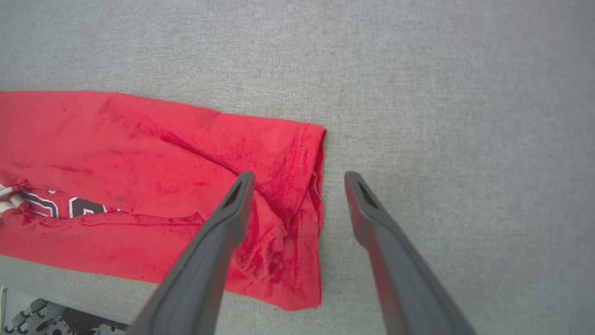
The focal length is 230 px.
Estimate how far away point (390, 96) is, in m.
0.173
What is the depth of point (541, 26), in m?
0.172
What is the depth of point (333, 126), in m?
0.174
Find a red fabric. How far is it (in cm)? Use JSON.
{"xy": [143, 155], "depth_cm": 18.1}
